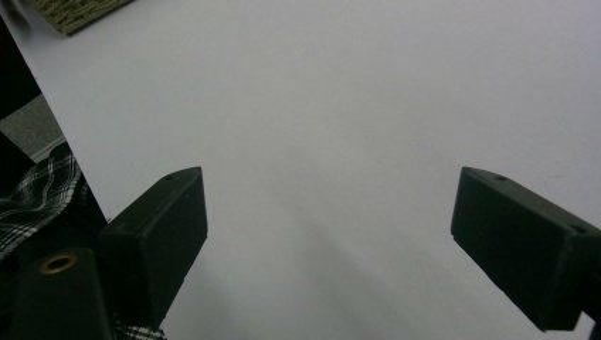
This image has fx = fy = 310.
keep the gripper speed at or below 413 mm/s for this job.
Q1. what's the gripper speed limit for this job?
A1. the gripper speed limit is 413 mm/s.

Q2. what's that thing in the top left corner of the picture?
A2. it looks like part of a woven basket.

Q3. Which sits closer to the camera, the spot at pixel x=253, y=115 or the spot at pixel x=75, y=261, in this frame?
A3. the spot at pixel x=75, y=261

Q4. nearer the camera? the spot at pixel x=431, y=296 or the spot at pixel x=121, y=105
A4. the spot at pixel x=431, y=296

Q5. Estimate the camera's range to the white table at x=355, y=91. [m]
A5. about 0.233 metres

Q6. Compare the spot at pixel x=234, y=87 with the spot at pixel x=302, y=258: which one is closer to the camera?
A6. the spot at pixel x=302, y=258

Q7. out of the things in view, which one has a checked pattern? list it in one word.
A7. fabric

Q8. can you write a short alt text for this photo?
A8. a wrist camera view of two dark gripper fingers over a mostly bare, pale tabletop.

